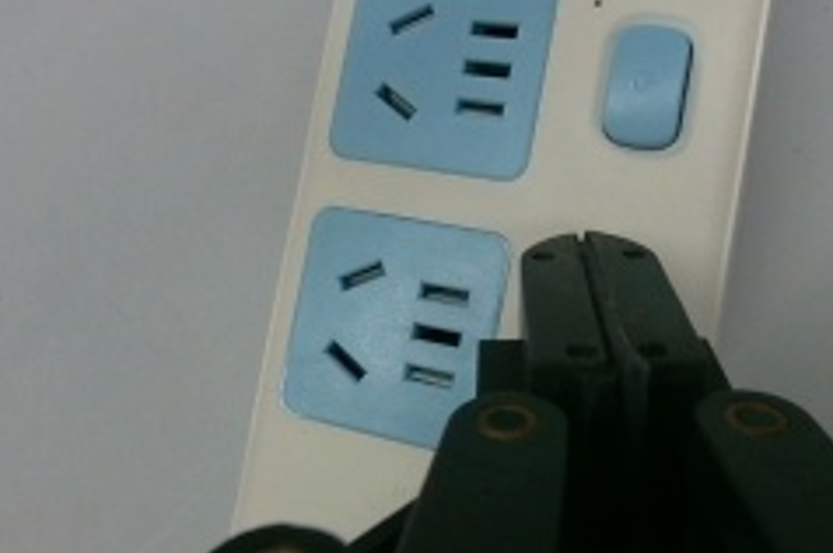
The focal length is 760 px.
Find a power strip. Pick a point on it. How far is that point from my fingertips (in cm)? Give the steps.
Where the fingertips would meet: at (586, 296), depth ≈ 11.4 cm
Power strip: at (551, 15), depth ≈ 11.7 cm
Ahead = object depth − fingertip depth = 11.7 − 11.4 = 0.3 cm
Right of the fingertips ≈ -0.5 cm
Down from the fingertips ≈ -4.3 cm
Straight-line distance = √(ahead² + right² + down²) = √(0.3² + (-0.5)² + (-4.3)²) = 4.3 cm
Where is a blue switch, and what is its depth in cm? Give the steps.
Position in the image: (652, 47)
Edge pixels: (637, 149), (657, 24)
Apparent size = √((657 − 637)² + (149 − 24)²) = 127 px
Real size ≈ 1.9 cm
Distance = focal length × real size ÷ apparent size = 760 × 1.9 ÷ 127 = 11.4 cm
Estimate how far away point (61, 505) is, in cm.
16.6
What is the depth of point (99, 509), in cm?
16.3
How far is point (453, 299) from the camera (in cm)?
11.9
